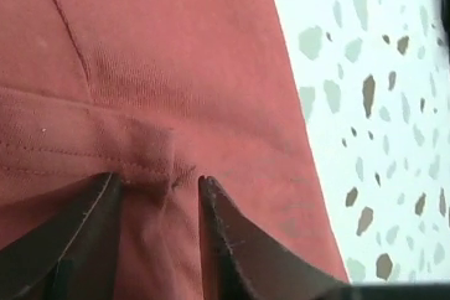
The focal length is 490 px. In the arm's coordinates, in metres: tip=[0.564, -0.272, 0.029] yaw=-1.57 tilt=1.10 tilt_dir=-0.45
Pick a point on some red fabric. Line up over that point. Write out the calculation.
Red fabric: pixel (25, 0)
Where the gripper would land: (157, 182)
Offset right in the image ≈ -0.043 m
Offset up in the image ≈ 0.049 m
Image right, in the arm's axes = (cos(yaw), sin(yaw)) = (cos(-1.57), sin(-1.57)) = (0.001, -1.000)
Image up, in the arm's axes = (-sin(yaw), cos(yaw)) = (1.000, 0.001)
Move = offset right * image right + offset up * image up = -0.043 * (0.001, -1.000) + 0.049 * (1.000, 0.001) = (0.049, 0.043) m
New position = tip + move = (0.564, -0.272) + (0.049, 0.043) = (0.613, -0.229) m
Distance to move = sqrt(0.049^2 + 0.043^2) = 0.065 m
Lined up before the move (within 0.02 m)? 0.065 >= 0.02, so no
